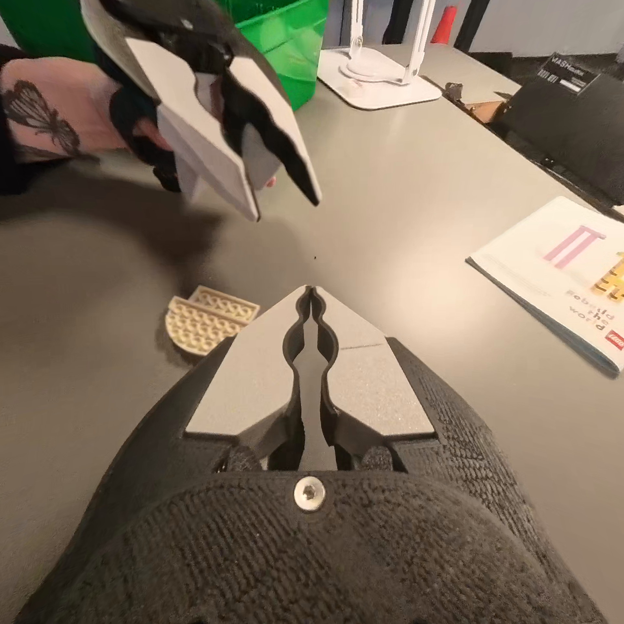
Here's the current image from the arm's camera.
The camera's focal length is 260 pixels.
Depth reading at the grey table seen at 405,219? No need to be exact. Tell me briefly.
I'd estimate 25 centimeters.
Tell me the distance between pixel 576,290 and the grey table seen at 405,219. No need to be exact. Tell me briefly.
roughly 15 centimeters
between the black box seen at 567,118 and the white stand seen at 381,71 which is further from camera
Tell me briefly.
The white stand is the more distant one.
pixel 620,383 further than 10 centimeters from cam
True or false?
True.
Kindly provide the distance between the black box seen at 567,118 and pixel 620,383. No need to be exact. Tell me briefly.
Around 40 centimeters.
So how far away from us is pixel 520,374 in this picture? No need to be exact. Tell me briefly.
Around 18 centimeters.
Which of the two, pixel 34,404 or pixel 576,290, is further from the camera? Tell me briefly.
The more distant is pixel 576,290.
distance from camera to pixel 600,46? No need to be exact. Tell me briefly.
It's roughly 306 centimeters from the lens.
